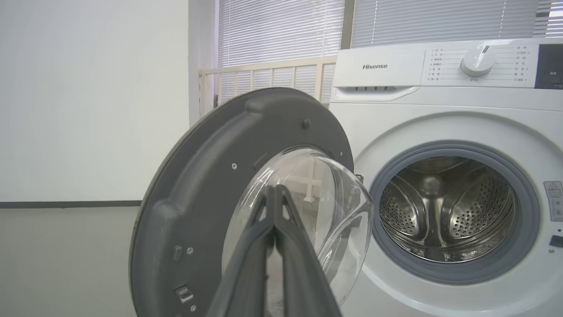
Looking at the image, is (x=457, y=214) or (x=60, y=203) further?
(x=60, y=203)

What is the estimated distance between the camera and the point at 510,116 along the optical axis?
39.7cm

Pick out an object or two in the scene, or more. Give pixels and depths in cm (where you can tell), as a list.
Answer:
- control knob (478, 61): 41.2 cm
- pale railing (264, 67)
- white wall (88, 88)

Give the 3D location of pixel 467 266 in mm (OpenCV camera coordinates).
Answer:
(439, 227, 493)

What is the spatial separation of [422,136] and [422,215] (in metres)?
0.480

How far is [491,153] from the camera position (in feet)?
1.411

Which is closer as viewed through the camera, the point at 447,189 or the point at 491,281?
the point at 491,281

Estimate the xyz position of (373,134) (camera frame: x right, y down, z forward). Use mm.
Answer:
(226, -91, 531)

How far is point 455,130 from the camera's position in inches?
18.04

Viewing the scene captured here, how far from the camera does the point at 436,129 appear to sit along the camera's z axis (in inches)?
18.74

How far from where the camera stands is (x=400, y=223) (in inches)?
34.46

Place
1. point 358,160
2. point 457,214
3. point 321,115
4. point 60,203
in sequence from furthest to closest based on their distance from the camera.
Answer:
point 60,203, point 457,214, point 358,160, point 321,115

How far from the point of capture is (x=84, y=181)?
1229 mm

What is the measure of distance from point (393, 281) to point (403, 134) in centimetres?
38.7

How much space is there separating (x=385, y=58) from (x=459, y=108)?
7.79 inches

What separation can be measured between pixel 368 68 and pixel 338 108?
116mm

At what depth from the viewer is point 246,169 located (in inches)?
10.59

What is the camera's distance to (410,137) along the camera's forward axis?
1.657ft
